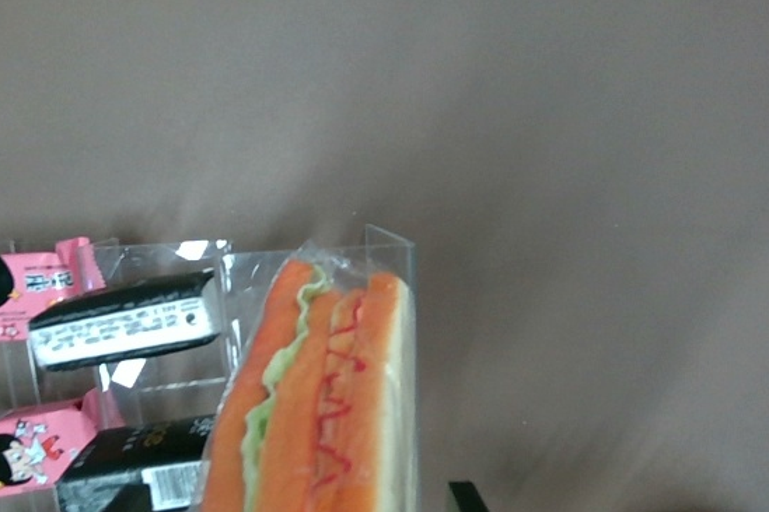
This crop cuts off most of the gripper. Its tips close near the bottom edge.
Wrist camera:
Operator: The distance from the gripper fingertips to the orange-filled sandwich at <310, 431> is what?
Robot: Approximately 2.7 centimetres.
